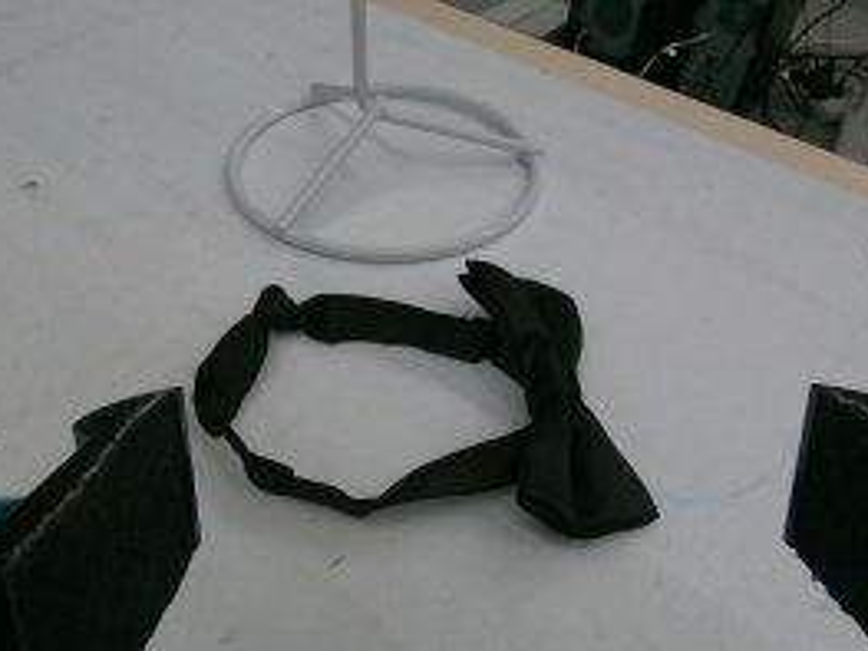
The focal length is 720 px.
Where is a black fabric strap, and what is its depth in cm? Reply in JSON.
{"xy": [582, 494], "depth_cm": 19.5}
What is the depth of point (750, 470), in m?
0.215
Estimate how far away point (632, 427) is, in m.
0.225
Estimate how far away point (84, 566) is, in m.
0.070
